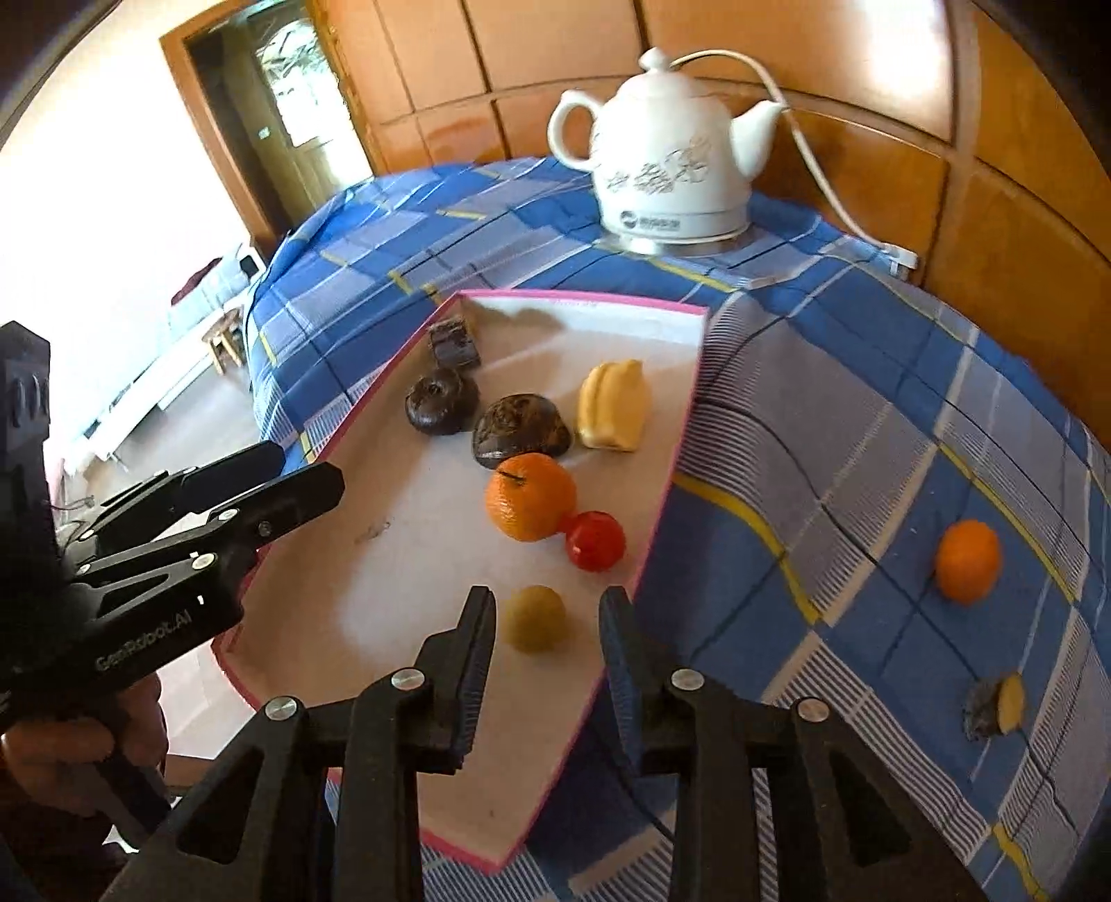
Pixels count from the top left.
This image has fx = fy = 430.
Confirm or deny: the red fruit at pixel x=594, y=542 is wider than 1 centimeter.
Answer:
yes
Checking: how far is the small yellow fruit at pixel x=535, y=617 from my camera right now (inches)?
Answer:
Approximately 6.2 inches.
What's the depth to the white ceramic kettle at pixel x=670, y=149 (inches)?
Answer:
I'd estimate 9.9 inches.
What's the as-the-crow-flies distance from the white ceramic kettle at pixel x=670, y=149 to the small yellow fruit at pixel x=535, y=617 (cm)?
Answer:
Best guess: 34.8 centimeters.
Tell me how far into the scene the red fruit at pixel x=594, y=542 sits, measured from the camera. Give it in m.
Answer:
Close to 0.170 meters.
